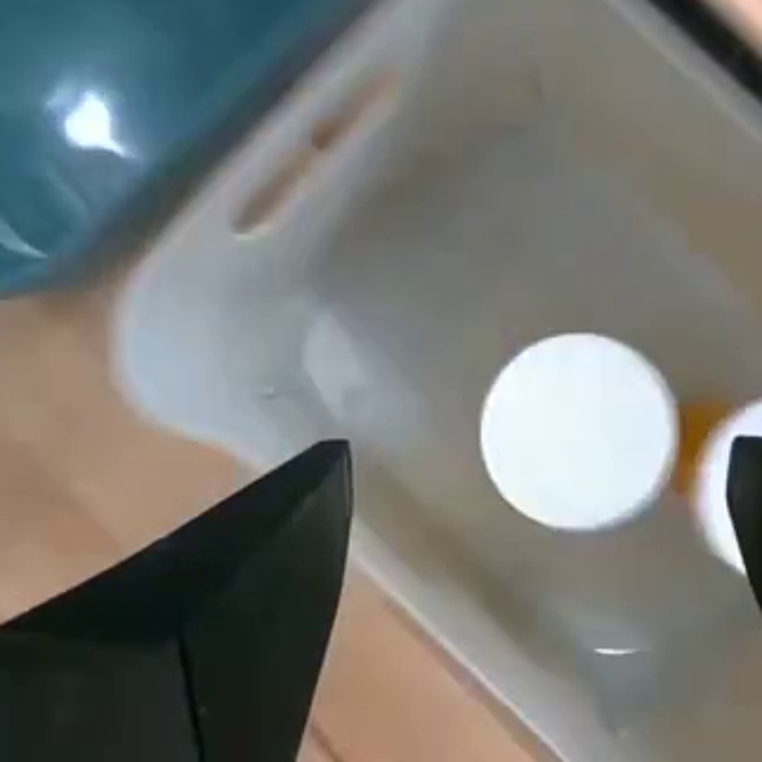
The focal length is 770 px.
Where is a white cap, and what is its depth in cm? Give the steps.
Pixel: (581, 406)
Opposite edges: (482, 432), (675, 432)
Size in the image = 675 − 482 = 193 px
Real size ≈ 4.5 cm
Depth = focal length × real size ÷ size in the image = 770 × 4.5 ÷ 193 = 18.0 cm
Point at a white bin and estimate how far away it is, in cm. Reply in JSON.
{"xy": [517, 182], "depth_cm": 24.5}
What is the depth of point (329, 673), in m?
0.24
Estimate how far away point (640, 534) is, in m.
0.24
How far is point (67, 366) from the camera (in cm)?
24.5
